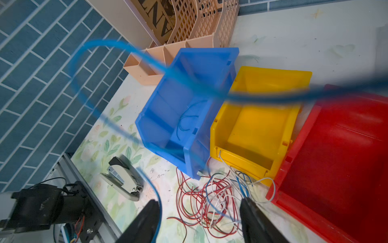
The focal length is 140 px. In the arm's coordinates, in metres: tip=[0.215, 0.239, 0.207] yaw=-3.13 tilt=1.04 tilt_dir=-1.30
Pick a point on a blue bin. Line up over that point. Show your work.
Blue bin: pixel (189, 100)
Spot straight below the gripper: (239, 208)
Offset right in the picture ≈ -0.103 m
Offset up in the picture ≈ 0.253 m
Picture right, in the arm's axes = (cos(yaw), sin(yaw)) = (cos(-3.13), sin(-3.13)) = (-1.000, -0.012)
Picture up, in the arm's axes = (-sin(yaw), cos(yaw)) = (0.012, -1.000)
Move = offset right × picture right + offset up × picture up = -0.103 × (-1.000, -0.012) + 0.253 × (0.012, -1.000) = (0.106, -0.252) m
Target = tip + move = (0.215, 0.239) + (0.106, -0.252) = (0.321, -0.013) m
Distance to move = √(0.106² + (-0.252)²) = 0.273 m
Lined up already (within 0.02 m)? 0.273 ≥ 0.02, so no
